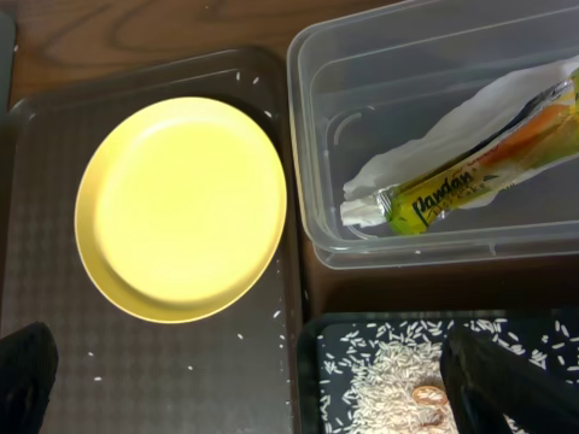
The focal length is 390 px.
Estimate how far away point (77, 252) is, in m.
0.354
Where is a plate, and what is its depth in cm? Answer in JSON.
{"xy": [181, 200], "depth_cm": 33.3}
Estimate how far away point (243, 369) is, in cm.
29.4
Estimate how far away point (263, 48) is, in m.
0.344
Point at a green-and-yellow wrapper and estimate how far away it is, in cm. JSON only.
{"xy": [562, 125], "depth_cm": 22.3}
